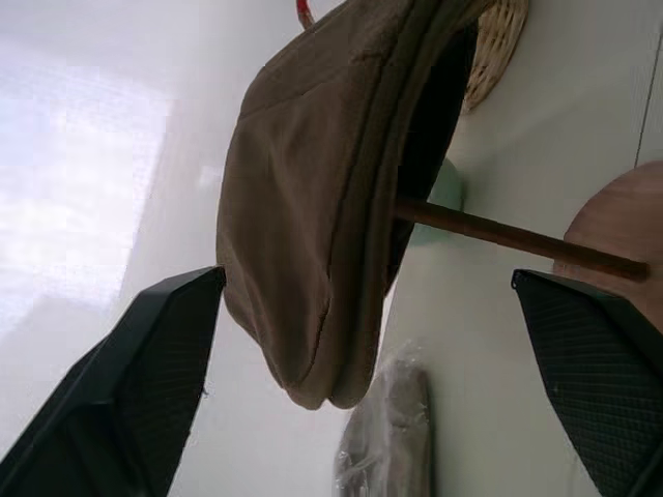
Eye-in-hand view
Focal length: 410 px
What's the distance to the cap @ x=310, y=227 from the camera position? Close to 5.7 inches.
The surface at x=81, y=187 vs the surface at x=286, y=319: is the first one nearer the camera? no
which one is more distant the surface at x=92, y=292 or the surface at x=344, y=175 The surface at x=92, y=292 is further.
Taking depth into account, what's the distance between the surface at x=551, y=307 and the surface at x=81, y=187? Straight line: 29.2 inches.
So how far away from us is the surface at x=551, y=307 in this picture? 3.5 inches.
